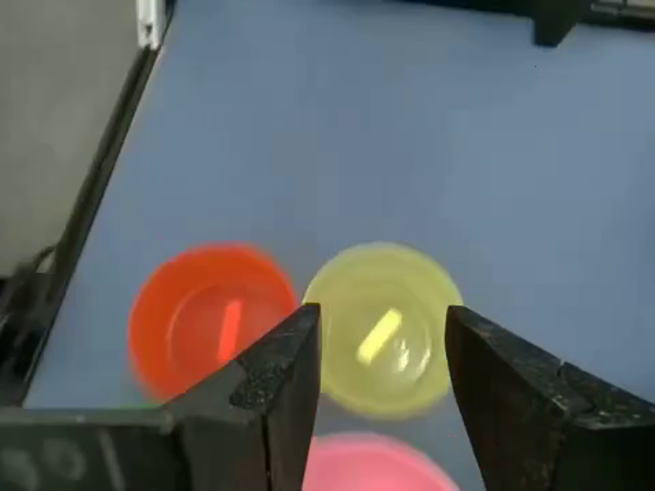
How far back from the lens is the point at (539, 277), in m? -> 0.373
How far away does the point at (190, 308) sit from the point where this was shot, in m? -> 0.362
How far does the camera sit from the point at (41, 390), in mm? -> 336
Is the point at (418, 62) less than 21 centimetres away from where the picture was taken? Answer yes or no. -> No.
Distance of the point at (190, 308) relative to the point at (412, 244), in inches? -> 7.7
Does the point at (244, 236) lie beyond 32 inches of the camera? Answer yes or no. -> No.
